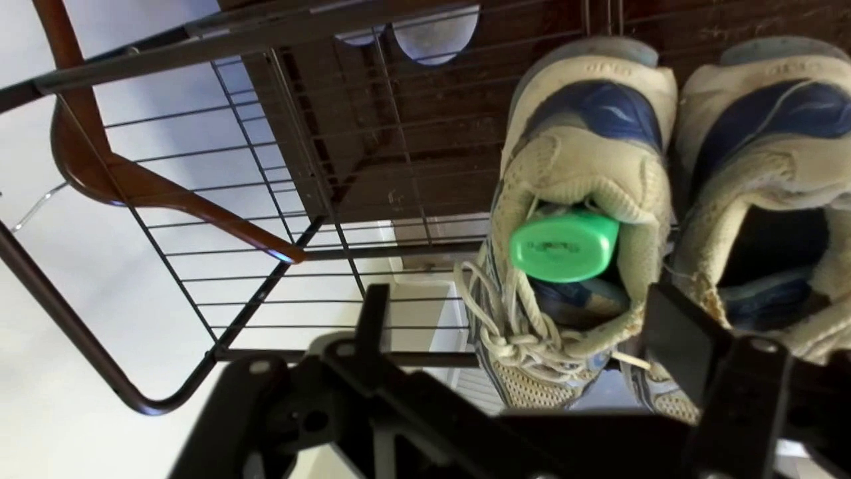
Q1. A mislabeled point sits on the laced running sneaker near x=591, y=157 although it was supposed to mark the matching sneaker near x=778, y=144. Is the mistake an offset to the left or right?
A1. left

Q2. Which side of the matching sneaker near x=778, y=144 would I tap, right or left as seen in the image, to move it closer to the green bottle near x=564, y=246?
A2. right

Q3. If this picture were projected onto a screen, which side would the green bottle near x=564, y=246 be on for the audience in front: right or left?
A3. right

